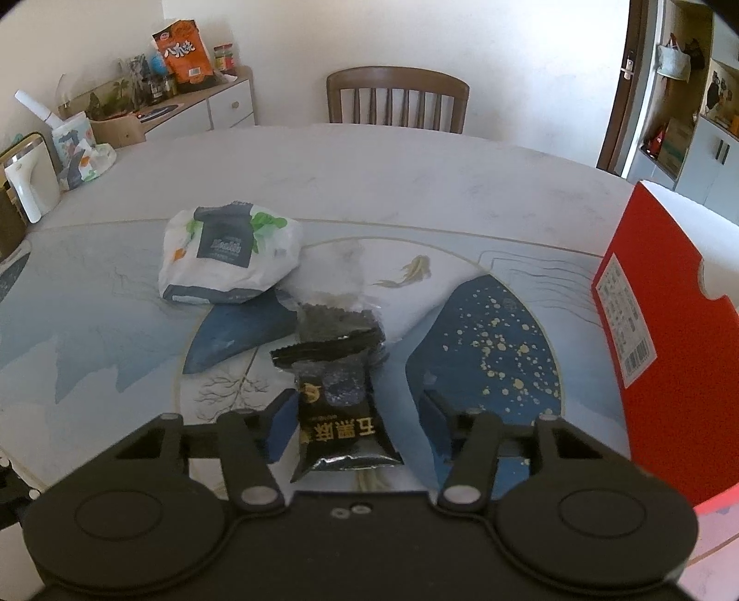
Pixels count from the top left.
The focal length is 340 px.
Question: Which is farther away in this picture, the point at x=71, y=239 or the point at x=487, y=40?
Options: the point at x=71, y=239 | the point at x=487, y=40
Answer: the point at x=487, y=40

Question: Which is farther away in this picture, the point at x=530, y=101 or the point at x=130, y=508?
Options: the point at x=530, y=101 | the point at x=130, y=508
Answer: the point at x=530, y=101

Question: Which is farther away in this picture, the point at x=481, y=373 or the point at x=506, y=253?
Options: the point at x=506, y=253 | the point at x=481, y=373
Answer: the point at x=506, y=253

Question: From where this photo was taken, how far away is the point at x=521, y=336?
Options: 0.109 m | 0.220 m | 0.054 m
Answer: 0.220 m

